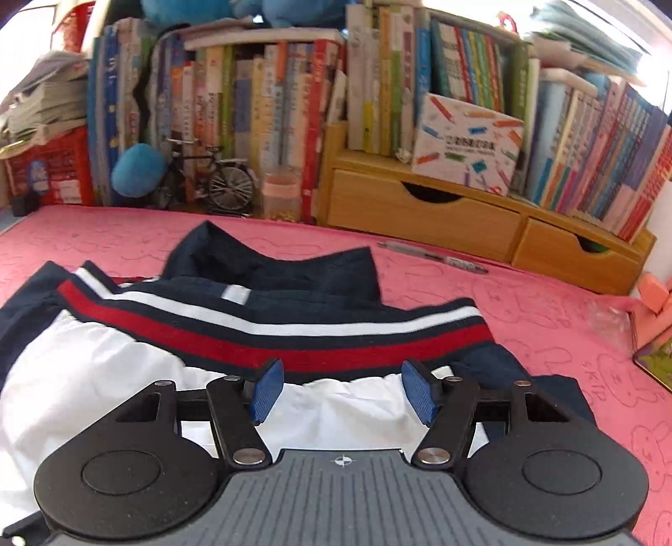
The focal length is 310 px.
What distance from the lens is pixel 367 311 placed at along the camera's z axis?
0.215 metres

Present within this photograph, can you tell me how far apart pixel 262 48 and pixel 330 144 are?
0.531 feet

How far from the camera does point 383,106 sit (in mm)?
345

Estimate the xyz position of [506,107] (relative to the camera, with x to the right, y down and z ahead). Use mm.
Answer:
(214, -239, 322)

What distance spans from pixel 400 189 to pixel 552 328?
227mm

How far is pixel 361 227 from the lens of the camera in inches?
14.47

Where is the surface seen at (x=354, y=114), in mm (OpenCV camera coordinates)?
(14, -223, 357)

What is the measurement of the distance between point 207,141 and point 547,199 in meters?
0.445

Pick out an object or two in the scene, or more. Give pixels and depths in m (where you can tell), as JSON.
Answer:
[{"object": "striped band", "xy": [293, 336]}, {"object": "pen", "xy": [437, 257], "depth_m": 0.351}]

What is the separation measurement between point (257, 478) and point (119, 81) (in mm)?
480

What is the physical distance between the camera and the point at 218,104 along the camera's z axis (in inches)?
12.99

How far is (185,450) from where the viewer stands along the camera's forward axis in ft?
0.178

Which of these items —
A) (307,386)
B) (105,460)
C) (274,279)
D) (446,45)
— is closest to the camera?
(105,460)

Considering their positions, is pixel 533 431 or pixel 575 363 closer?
pixel 533 431

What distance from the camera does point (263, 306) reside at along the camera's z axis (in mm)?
206

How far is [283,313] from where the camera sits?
205 mm

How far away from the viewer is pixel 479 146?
0.967ft

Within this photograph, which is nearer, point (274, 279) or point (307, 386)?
point (307, 386)
